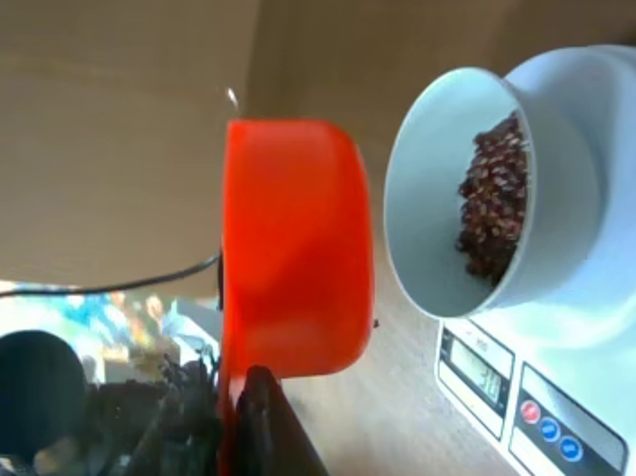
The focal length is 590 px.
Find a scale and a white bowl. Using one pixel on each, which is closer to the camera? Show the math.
Scale: pixel (568, 368), depth ~ 27.8 cm
White bowl: pixel (467, 100), depth ~ 30.6 cm
Depths: 27.8 < 30.6
Closer to the camera: scale
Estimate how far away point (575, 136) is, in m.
0.253
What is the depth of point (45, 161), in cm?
102.0
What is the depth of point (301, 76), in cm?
76.9
